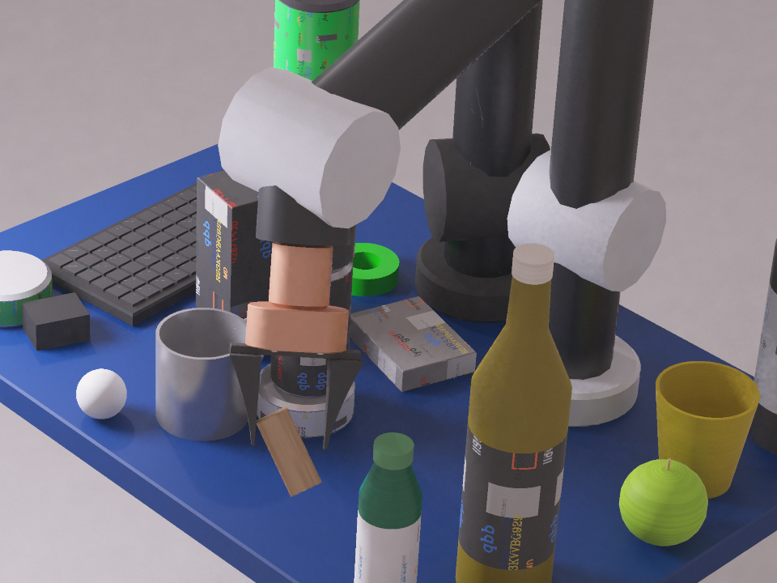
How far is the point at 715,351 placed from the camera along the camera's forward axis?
3.35m

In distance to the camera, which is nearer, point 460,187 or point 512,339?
point 512,339

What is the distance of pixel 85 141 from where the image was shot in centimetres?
377.2

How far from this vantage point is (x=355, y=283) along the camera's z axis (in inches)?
89.78

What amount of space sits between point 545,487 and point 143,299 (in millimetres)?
530

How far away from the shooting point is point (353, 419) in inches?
83.36

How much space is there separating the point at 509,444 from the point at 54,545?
1216mm

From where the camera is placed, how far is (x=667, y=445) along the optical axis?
2.03m

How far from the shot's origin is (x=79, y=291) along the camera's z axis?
2.25 m

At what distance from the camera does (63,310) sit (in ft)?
7.19

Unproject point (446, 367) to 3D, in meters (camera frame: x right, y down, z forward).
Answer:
(0.051, 0.067, 2.167)

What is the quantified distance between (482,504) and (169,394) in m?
0.33

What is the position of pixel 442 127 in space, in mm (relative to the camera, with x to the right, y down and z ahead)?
(85, -258, 3867)

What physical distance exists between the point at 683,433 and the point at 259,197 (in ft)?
1.39

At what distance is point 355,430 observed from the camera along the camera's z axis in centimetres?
210.3

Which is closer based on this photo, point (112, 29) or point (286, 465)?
point (286, 465)

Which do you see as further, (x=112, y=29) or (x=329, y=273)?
(x=112, y=29)
